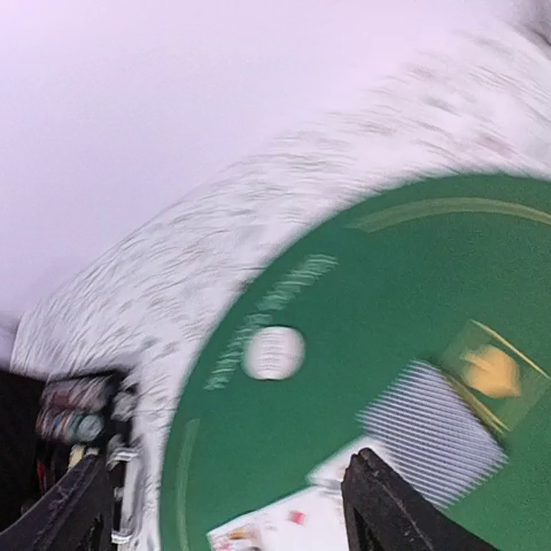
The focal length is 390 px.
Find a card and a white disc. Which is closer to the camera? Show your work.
Card: at (328, 473), depth: about 25.1 cm
White disc: at (274, 350), depth: about 33.5 cm
Depths: 25.1 < 33.5
Closer: card
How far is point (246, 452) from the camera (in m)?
0.31
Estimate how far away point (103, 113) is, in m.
0.44
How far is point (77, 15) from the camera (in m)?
0.33
